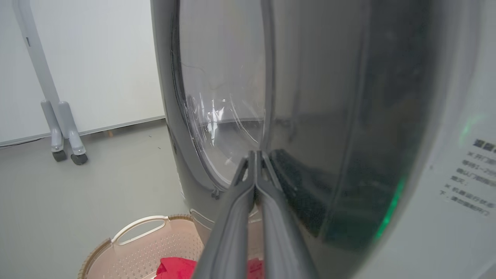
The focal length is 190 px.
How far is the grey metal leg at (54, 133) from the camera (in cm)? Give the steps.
Physical size ≈ 25.3 cm
Endpoints: (47, 99), (61, 160)
Size in the image = √((61 - 47)² + (160 - 99)²) = 63 px
Depth = focal length × physical size / size in the image = 190 × 25.3 / 63 = 76.3 cm
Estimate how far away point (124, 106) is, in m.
0.857
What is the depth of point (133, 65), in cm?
82.5
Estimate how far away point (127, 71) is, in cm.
81.8
